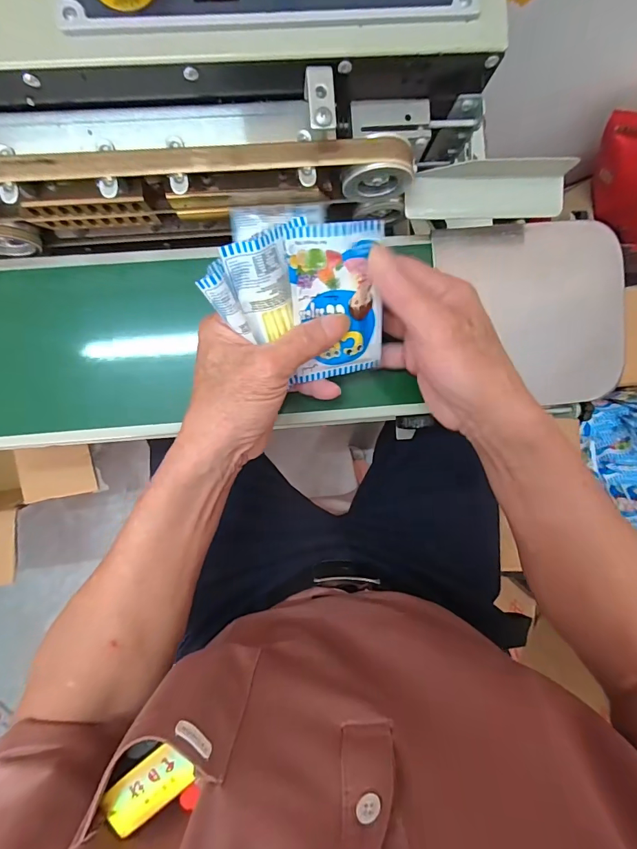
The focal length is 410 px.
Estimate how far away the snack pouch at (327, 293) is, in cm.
28.0
